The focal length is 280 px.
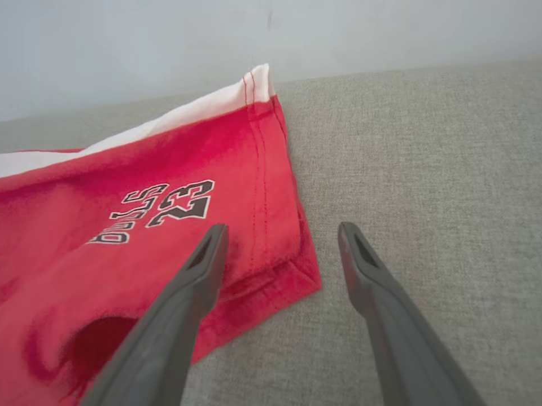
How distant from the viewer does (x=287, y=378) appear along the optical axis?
0.312ft

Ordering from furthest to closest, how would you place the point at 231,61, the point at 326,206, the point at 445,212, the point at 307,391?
the point at 231,61, the point at 326,206, the point at 445,212, the point at 307,391

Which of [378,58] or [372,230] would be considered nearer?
[372,230]

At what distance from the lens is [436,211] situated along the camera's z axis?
0.382ft

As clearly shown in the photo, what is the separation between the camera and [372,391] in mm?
84

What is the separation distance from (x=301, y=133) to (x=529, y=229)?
129mm

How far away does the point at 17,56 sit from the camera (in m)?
0.460

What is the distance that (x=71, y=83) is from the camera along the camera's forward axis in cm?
48.0

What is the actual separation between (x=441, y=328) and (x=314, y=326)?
46mm

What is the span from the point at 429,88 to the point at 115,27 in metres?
0.403

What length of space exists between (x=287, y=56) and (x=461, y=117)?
0.264 metres

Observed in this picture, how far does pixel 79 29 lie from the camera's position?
399mm

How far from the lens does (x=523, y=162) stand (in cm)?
11.8

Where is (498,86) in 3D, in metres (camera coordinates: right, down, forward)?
(0.139, -0.072, 0.158)

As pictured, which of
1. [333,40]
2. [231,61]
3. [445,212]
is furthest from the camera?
[231,61]

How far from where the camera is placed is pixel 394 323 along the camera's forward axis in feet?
0.215

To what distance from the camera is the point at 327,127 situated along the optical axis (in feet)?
0.582

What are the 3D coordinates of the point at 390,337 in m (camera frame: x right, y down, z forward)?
(0.029, 0.033, 0.062)

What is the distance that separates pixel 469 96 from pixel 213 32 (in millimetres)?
312

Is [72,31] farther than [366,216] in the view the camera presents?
Yes

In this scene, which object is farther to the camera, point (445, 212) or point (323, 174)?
point (323, 174)

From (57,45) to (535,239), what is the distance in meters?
0.583

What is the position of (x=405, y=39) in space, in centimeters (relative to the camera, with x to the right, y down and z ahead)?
(15.2, -18.5, 30.8)
